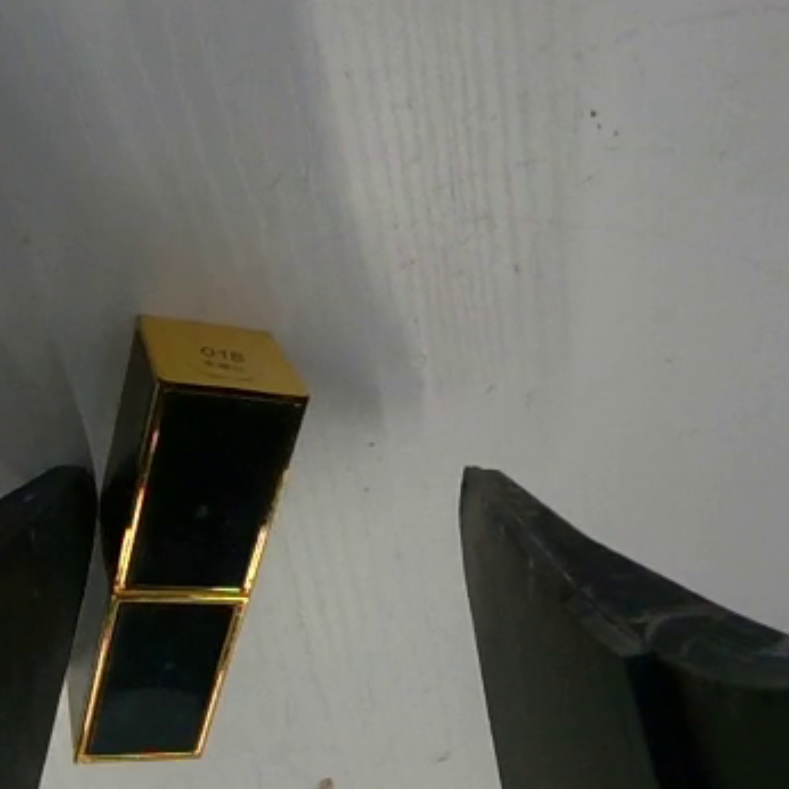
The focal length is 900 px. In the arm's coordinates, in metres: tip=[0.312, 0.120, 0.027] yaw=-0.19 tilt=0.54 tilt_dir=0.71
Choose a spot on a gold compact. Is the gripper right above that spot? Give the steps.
Gold compact: at (213, 402)
Where the gripper would land: (272, 487)
Error right in the picture ≈ -0.013 m
Error up in the picture ≈ 0.024 m
Picture right, in the arm's axes = (cos(yaw), sin(yaw)) = (cos(-0.19), sin(-0.19)) = (0.982, -0.189)
Picture up, in the arm's axes = (-sin(yaw), cos(yaw)) = (0.189, 0.982)
Move = error right * picture right + error up * picture up = -0.013 * (0.982, -0.189) + 0.024 * (0.189, 0.982) = (-0.008, 0.026) m
Goal = tip + move = (0.312, 0.120) + (-0.008, 0.026) = (0.304, 0.146) m
Distance to move = sqrt((-0.008)^2 + 0.026^2) = 0.027 m
Lined up (within 0.02 m)? 0.027 >= 0.02, so no
